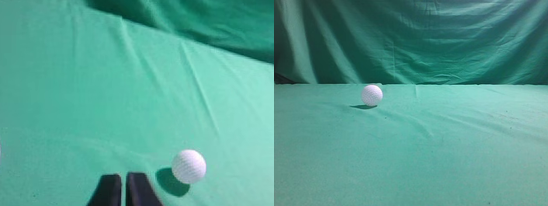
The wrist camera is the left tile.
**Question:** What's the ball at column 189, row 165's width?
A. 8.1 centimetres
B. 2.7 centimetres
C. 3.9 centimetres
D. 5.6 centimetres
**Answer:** C

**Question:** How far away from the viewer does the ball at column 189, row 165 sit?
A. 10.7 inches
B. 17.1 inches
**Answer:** B

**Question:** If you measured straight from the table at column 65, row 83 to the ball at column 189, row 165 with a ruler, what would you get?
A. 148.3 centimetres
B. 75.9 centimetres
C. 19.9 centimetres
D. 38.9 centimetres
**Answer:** C

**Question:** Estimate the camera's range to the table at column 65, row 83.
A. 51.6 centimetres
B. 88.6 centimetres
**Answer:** A

